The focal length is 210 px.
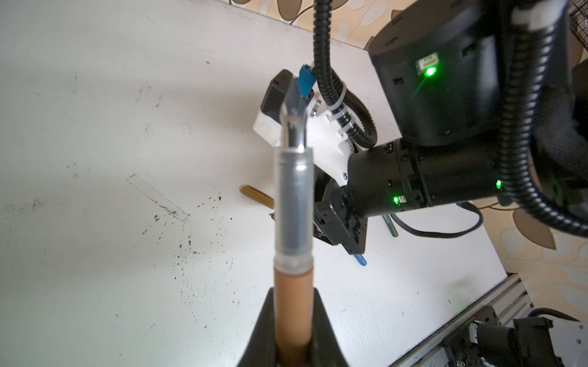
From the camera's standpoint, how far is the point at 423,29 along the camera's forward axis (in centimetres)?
9.2

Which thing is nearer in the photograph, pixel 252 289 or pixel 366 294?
pixel 252 289

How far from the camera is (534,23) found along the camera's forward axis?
0.08 meters

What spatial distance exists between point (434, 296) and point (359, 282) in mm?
188

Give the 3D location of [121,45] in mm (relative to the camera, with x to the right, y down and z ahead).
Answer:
(-267, -198, 317)

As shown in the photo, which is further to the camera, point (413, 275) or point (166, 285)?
point (413, 275)

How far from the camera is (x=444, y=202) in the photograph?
14.4cm

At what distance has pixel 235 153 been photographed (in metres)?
0.34

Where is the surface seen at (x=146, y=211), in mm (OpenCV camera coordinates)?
(-184, 34, 256)

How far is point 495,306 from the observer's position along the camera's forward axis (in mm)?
486

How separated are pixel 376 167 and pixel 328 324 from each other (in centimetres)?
11.9

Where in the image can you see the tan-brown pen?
(293, 295)

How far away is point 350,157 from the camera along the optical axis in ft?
0.59

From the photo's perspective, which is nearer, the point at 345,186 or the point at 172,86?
the point at 345,186

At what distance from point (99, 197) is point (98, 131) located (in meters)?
0.09

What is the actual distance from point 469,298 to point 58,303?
68.6 centimetres

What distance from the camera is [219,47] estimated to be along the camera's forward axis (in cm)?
40.1

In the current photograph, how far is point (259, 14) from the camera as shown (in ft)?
1.64
